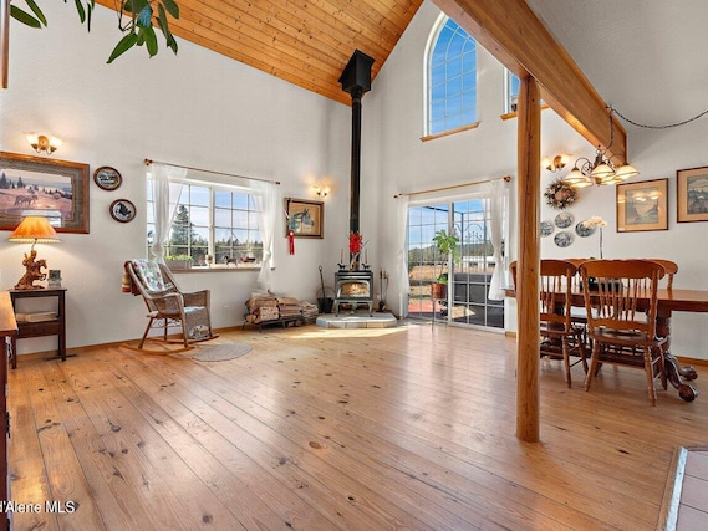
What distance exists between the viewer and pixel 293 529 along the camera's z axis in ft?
4.64

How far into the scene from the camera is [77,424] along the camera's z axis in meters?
2.24

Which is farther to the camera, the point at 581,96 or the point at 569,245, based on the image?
the point at 569,245

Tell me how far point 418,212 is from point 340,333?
7.86 feet

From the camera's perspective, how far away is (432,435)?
216cm

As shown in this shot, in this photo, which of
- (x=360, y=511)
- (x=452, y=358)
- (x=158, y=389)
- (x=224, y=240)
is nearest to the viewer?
(x=360, y=511)

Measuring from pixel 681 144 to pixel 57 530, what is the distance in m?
5.50

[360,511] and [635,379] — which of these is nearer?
[360,511]

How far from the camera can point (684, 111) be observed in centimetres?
344

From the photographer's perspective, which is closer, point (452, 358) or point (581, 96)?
point (581, 96)

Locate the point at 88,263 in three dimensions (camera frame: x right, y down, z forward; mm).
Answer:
(-2944, -28, 4059)

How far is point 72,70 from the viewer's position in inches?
155

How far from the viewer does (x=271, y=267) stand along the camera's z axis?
5.68 meters

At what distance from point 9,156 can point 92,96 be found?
106 cm

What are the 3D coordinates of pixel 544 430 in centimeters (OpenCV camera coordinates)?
(114, 99, 225)

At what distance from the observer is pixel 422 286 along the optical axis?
6.05m

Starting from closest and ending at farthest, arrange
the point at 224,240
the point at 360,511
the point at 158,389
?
the point at 360,511
the point at 158,389
the point at 224,240

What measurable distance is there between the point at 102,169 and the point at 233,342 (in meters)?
2.46

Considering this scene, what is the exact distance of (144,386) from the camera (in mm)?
2947

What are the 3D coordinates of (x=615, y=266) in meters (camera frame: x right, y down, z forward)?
(1.83, 0.01, 2.65)

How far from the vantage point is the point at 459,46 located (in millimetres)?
5698

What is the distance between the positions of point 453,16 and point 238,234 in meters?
4.44

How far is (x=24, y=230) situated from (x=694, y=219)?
6384 millimetres
